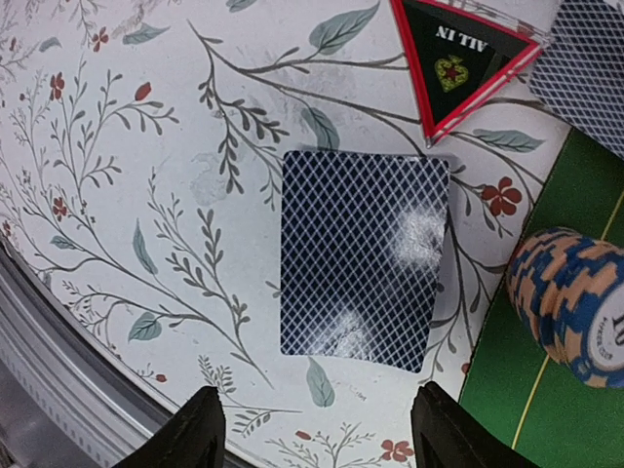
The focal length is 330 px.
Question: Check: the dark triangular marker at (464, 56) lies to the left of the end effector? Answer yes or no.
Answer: no

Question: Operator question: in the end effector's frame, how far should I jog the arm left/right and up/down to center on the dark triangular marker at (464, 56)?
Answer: Go 5.3cm to the right and 10.2cm up.

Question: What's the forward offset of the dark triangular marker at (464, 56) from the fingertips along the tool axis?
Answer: Still 5.5cm.

